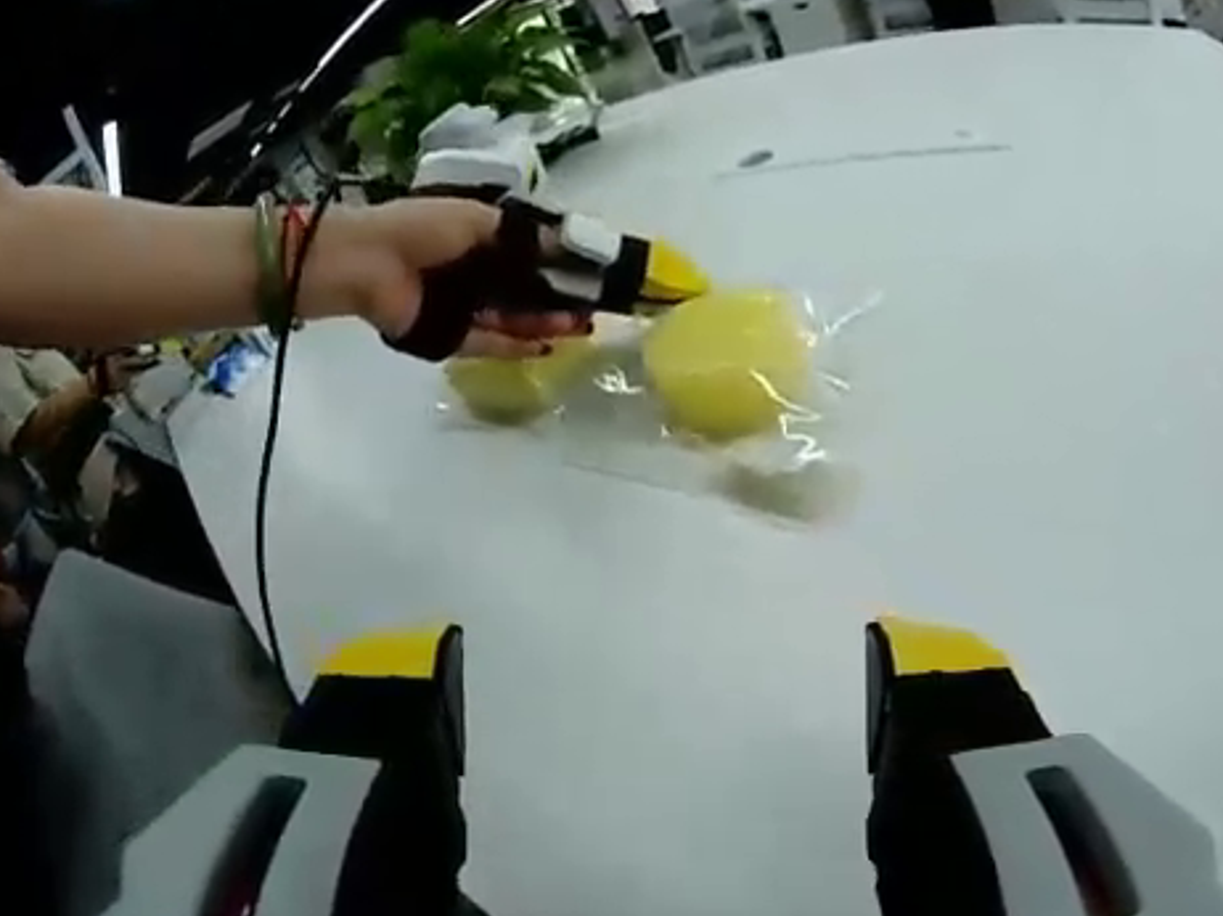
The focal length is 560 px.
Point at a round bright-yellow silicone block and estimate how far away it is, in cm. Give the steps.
Position in the image: (726, 353)
Opposite edges: (653, 383), (805, 345)
Apparent size = sqrt((805 - 653)^2 + (383 - 345)^2) = 157 px
True size: about 7.4 cm
Distance = focal length * true size / apparent size = 560 * 7.4 / 157 = 26.4 cm
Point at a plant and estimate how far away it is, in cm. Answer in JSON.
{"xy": [504, 62], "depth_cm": 69.7}
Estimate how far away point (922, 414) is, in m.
0.229
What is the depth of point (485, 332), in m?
0.308
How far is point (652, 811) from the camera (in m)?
0.148
